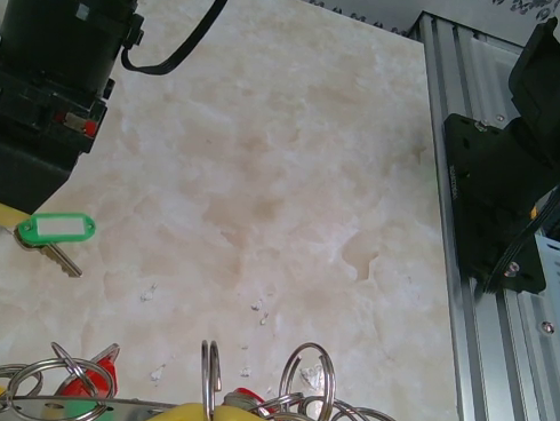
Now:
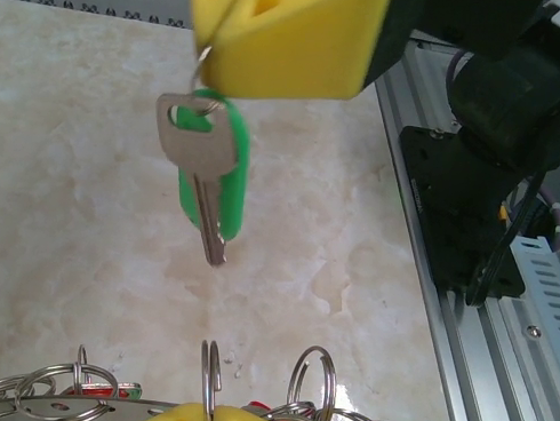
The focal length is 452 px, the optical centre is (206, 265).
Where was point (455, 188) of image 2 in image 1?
[495, 179]
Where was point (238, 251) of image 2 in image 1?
[275, 207]
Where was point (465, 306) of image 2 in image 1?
[484, 293]
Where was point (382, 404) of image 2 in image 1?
[396, 371]
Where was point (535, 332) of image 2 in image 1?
[549, 328]
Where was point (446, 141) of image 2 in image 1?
[489, 134]
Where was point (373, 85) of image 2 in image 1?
[424, 68]
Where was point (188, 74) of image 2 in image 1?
[243, 27]
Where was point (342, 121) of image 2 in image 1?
[389, 99]
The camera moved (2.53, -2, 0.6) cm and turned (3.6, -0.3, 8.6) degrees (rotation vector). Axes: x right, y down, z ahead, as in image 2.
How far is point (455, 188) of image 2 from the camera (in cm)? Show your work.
Same point in image 1: (495, 179)
Lens distortion: small
Without the rotation = (495, 179) rotated by (-3.6, 0.3, -8.6) degrees = (481, 166)
Disparity in x = 481 − 455 = 26 px
Pixels from centre = 481 − 206 = 275 px
Depth = (focal length × move right − pixels from centre × move ahead) ÷ disparity = (452 × 2.53 − 275 × 0.6) ÷ 26 = (1143.56 − 165) ÷ 26 = 978.56 ÷ 26 = 37.6 cm
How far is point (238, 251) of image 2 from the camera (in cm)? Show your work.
Same point in image 1: (275, 207)
Lens distortion: small
Without the rotation = (275, 207) rotated by (-3.6, 0.3, -8.6) degrees = (270, 226)
Disparity in x = 270 − 238 = 32 px
Pixels from centre = 270 − 206 = 64 px
Depth = (focal length × move right − pixels from centre × move ahead) ÷ disparity = (452 × 2.53 − 64 × 0.6) ÷ 32 = (1143.56 − 38.4) ÷ 32 = 1105.16 ÷ 32 = 34.5 cm
